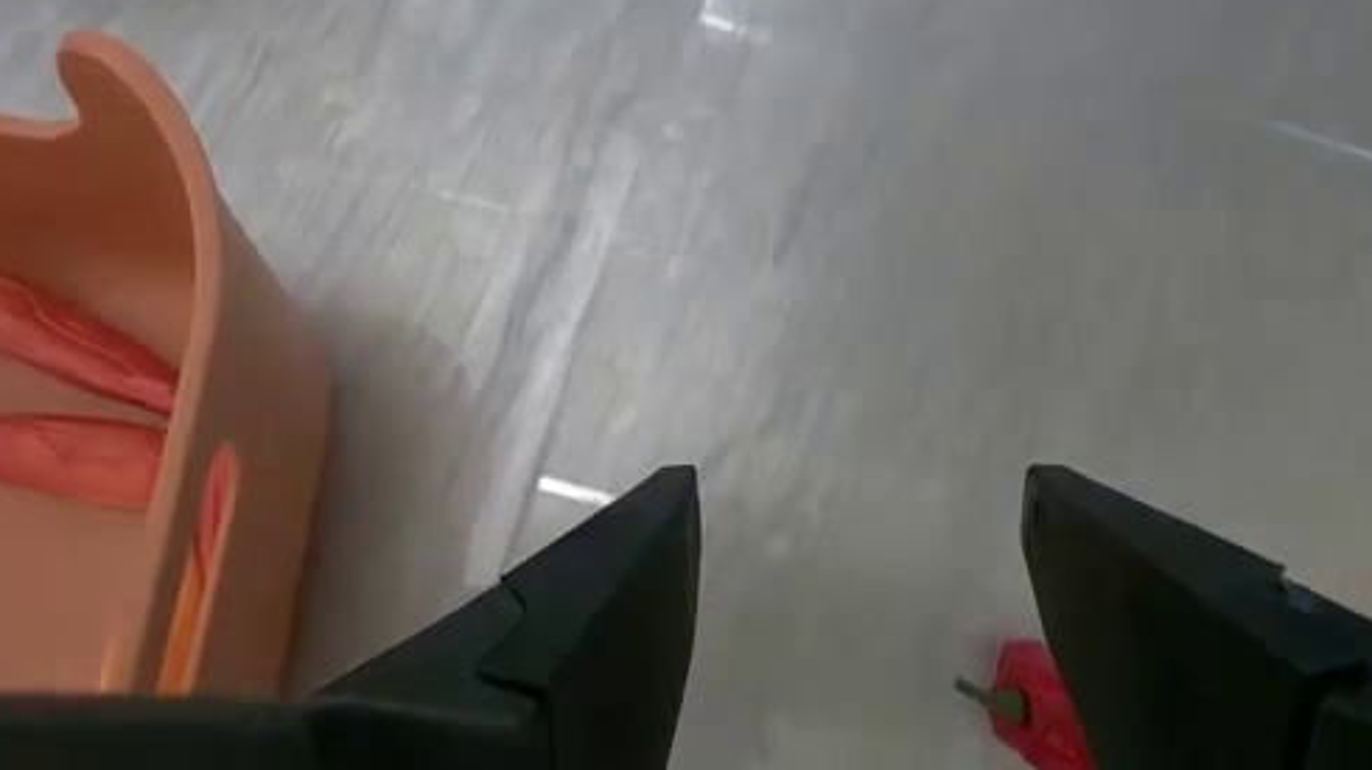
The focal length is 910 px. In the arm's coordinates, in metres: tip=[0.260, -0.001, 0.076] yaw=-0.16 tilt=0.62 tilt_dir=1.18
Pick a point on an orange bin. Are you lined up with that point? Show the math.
Orange bin: pixel (29, 581)
Going straight down, the gripper lands at: (771, 556)
Offset right in the image ≈ -0.137 m
Offset up in the image ≈ -0.005 m
Image right, in the arm's axes = (cos(yaw), sin(yaw)) = (cos(-0.16), sin(-0.16)) = (0.987, -0.159)
Image up, in the arm's axes = (-sin(yaw), cos(yaw)) = (0.159, 0.987)
Move = offset right × image right + offset up × image up = -0.137 × (0.987, -0.159) + (-0.005) × (0.159, 0.987) = (-0.136, 0.017) m
Goal = tip + move = (0.260, -0.001) + (-0.136, 0.017) = (0.124, 0.016) m
Distance to move = √((-0.136)² + 0.017²) = 0.137 m
Lined up (within 0.02 m)? 0.137 ≥ 0.02, so no
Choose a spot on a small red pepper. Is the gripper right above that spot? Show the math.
Small red pepper: pixel (1026, 701)
Going straight down, the gripper lands at: (771, 556)
Offset right in the image ≈ 0.046 m
Offset up in the image ≈ -0.027 m
Image right, in the arm's axes = (cos(yaw), sin(yaw)) = (cos(-0.16), sin(-0.16)) = (0.987, -0.159)
Image up, in the arm's axes = (-sin(yaw), cos(yaw)) = (0.159, 0.987)
Move = offset right × image right + offset up × image up = 0.046 × (0.987, -0.159) + (-0.027) × (0.159, 0.987) = (0.041, -0.034) m
Goal = tip + move = (0.260, -0.001) + (0.041, -0.034) = (0.301, -0.035) m
Distance to move = √(0.041² + (-0.034)²) = 0.053 m
Lined up (within 0.02 m)? 0.053 ≥ 0.02, so no
